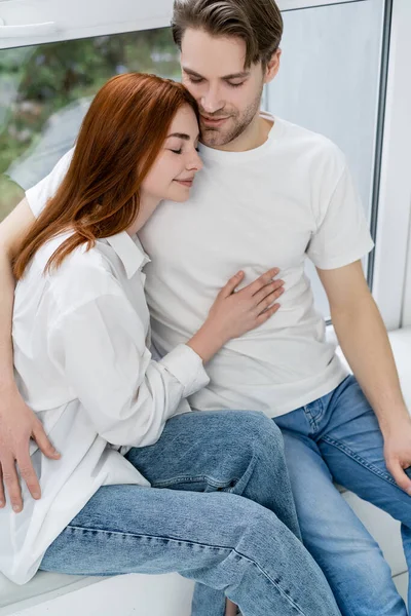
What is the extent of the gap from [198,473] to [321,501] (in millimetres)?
229

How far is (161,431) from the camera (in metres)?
1.29

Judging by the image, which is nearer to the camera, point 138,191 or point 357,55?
point 138,191

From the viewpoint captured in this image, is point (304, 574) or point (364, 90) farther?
point (364, 90)

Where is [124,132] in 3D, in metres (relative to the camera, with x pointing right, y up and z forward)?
(-0.13, 0.28, 1.23)

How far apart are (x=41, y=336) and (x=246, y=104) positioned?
20.8 inches

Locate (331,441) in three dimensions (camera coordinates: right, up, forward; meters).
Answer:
(0.24, -0.26, 1.46)

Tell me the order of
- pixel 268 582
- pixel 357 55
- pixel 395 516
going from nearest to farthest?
pixel 268 582
pixel 395 516
pixel 357 55

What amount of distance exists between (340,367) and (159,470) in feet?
1.49

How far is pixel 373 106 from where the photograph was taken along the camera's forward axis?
189 centimetres

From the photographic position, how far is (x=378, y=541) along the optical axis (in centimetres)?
163

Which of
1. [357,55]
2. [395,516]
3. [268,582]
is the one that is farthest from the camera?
[357,55]

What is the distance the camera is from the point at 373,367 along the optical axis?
1452 millimetres

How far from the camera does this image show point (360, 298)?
1.47 metres

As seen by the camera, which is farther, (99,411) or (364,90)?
(364,90)

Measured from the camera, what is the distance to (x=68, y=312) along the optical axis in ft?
3.71

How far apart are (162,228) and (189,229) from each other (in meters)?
0.05

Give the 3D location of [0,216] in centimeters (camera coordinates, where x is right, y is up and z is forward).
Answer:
(-45, 20, 166)

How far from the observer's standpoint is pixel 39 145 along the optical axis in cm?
161

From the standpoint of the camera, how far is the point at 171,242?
1.39 metres

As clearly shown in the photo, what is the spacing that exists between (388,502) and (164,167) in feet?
2.38

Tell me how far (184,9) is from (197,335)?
0.55 meters

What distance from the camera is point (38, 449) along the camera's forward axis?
4.10 feet
